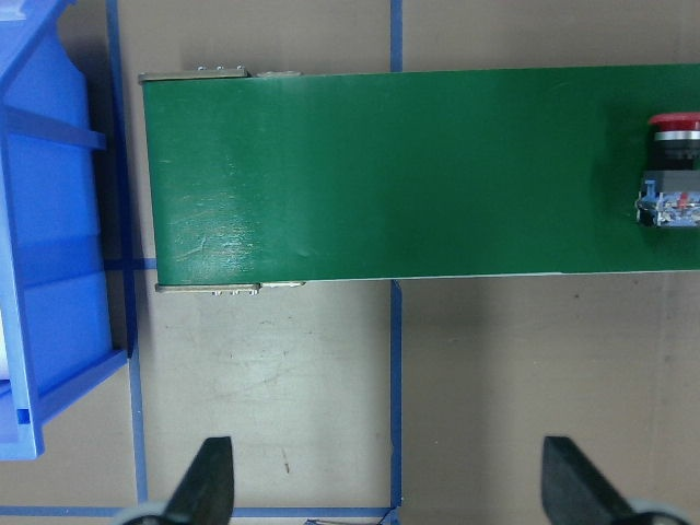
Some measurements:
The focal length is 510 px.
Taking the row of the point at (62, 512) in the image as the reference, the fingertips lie above it.
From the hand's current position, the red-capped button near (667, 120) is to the right.
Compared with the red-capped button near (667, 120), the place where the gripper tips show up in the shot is lower.
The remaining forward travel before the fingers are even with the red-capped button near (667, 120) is 218 mm.
